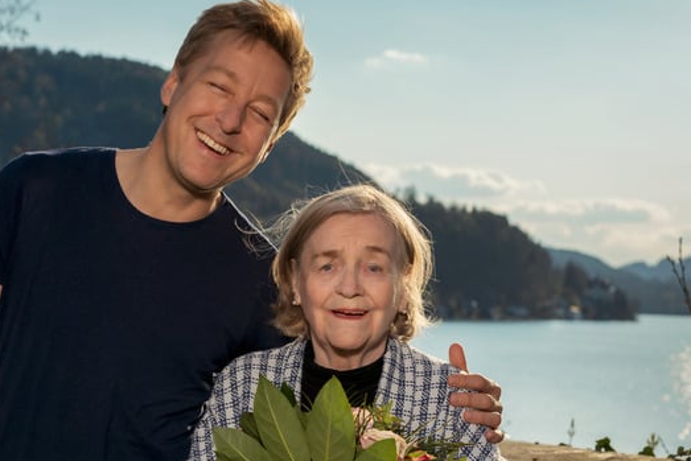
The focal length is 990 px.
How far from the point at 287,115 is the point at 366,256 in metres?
0.53

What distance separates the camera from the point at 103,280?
1.98 metres

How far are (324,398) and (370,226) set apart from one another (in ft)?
1.48

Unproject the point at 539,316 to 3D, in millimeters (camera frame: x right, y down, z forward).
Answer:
(7389, 3291, 38133)

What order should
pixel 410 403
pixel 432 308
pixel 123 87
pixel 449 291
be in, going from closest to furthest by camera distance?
pixel 410 403, pixel 432 308, pixel 123 87, pixel 449 291

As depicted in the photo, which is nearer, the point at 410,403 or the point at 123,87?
the point at 410,403

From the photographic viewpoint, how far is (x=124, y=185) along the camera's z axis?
6.90 ft

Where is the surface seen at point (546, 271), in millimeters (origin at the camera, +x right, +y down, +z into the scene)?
(7613, 1575, 38106)

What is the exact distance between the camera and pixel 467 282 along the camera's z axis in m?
28.6

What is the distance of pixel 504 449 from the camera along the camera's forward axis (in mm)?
3474

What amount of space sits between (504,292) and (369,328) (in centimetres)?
2978

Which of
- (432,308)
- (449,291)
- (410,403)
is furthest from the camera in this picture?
(449,291)

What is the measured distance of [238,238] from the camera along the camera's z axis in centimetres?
217

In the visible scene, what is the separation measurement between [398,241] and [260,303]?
1.14 ft

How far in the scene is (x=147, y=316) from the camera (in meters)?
1.97

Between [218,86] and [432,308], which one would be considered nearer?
[218,86]

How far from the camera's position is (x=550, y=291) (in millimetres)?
39339

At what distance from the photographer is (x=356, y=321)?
187cm

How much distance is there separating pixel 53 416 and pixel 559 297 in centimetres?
4319

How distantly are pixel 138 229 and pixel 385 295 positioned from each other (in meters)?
0.54

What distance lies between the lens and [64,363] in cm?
193

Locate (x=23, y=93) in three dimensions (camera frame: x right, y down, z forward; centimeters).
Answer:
(-501, -213, 1528)

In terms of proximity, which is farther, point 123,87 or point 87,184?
point 123,87
